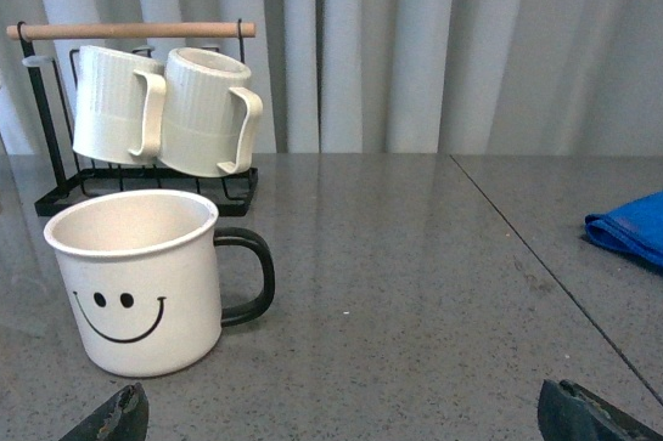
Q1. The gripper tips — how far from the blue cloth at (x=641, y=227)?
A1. Roughly 43 cm.

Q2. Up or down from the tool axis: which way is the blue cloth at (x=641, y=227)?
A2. Down.

